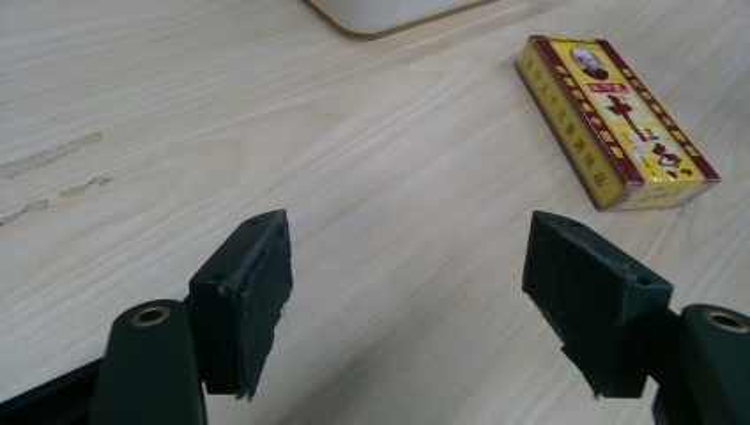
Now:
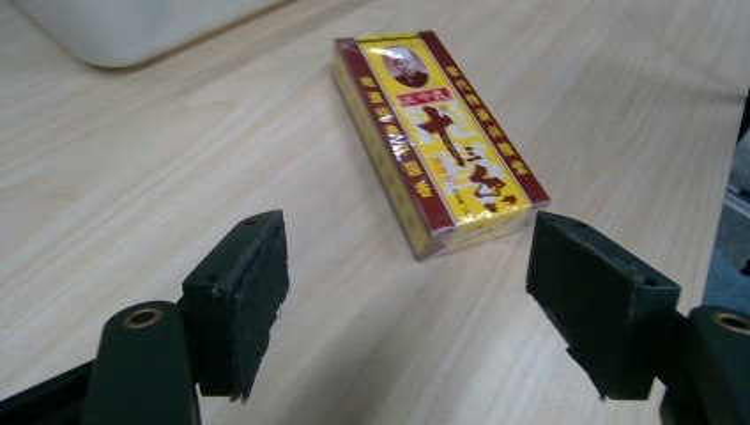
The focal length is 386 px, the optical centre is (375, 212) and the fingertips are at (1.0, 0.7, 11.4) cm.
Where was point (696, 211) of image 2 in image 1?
out of view
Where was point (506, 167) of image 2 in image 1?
[681, 148]
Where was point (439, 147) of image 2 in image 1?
[624, 125]
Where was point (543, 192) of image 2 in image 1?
[714, 171]
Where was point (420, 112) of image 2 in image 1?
[605, 98]
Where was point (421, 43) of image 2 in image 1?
[599, 48]
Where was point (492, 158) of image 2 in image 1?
[668, 140]
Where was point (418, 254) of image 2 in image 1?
[601, 204]
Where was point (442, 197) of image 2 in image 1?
[632, 160]
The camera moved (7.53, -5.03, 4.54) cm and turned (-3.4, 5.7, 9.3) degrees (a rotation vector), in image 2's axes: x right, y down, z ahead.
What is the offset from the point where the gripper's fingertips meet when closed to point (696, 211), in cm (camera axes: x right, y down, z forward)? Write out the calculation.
Same point in image 1: out of view, so can't triangulate
Depth ≈ 20.6 cm
Right of the camera ≈ 17.4 cm
Down from the camera ≈ -0.1 cm
Offset = (right, down, depth) − fingertips = (17.4, -0.1, 20.6) − (1.0, 0.7, 11.4) = (16.4, -0.8, 9.2) cm
Between the fingers? no
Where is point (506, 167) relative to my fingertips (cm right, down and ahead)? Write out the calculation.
Same point in image 1: (681, 148)
Lens distortion: small
With the camera's turn undone = (681, 148) rotated by (3.4, -5.7, -9.3) degrees = (612, 86)
Disparity in x = 612 − 506 = 106 px
Pixels from centre = 612 − 375 = 237 px
Depth = (focal length × move right − pixels from centre × move ahead) ÷ disparity = (386 × 7.53 − 237 × 4.54) ÷ 106 = (2906.58 − 1075.98) ÷ 106 = 1830.6 ÷ 106 = 17.3 cm
Right of the camera = (x − centre x) × depth ÷ focal length = (506 − 375) × 17.3 ÷ 386 = 5.9 cm
Down from the camera = (y − centre y) × depth ÷ focal length = (167 − 212) × 17.3 ÷ 386 = -2.0 cm
Offset = (right, down, depth) − fingertips = (5.9, -2.0, 17.3) − (1.0, 0.7, 11.4) = (4.9, -2.7, 5.9) cm
Between the fingers? no
